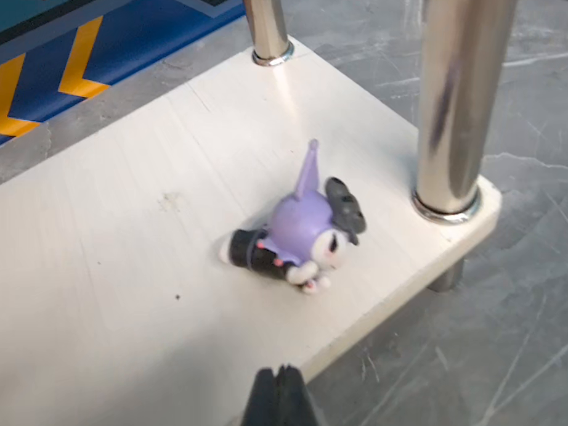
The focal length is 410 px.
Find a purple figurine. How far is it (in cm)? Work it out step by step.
Pixel: (297, 247)
Edge pixels: (276, 206), (341, 263)
Size in the image = √((341 - 276)² + (263 - 206)²) = 86 px
Physical size ≈ 3.3 cm
Distance = focal length · physical size / size in the image = 410 · 3.3 / 86 = 15.7 cm
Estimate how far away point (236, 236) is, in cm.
17.8
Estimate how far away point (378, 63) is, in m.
0.375
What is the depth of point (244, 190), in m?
0.221
